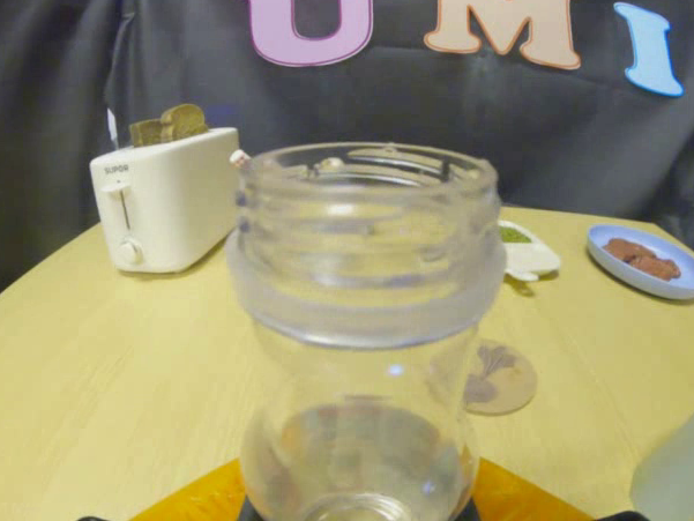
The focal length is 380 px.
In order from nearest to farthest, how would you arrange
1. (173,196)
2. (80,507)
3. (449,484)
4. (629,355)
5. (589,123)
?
(449,484), (80,507), (629,355), (173,196), (589,123)

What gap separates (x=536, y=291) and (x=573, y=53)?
2.135 ft

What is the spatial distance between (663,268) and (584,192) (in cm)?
37.9

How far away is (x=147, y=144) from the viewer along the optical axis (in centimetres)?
39.3

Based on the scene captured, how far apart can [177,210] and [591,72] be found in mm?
834

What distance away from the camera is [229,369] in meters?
0.261

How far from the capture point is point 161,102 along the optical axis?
70.3cm

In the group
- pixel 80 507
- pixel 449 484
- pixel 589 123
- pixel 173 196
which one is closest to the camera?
pixel 449 484

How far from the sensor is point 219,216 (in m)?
0.465

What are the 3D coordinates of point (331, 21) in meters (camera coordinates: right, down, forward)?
(-0.036, -0.557, 0.615)

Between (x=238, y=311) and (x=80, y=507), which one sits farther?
(x=238, y=311)

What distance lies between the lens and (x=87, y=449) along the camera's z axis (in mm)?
175

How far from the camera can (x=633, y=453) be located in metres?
0.161

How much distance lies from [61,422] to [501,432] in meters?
0.311

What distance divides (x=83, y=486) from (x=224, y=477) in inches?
5.73

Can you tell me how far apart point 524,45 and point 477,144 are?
0.284 m

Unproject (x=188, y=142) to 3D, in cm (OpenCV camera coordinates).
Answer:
(-17.3, -15.2, 37.4)

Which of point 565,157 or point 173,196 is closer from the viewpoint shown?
point 173,196

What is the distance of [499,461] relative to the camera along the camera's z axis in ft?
0.575

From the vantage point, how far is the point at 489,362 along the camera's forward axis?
0.257m

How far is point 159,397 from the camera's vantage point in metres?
0.229

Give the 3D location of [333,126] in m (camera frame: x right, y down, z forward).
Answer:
(-0.030, -0.314, 0.727)
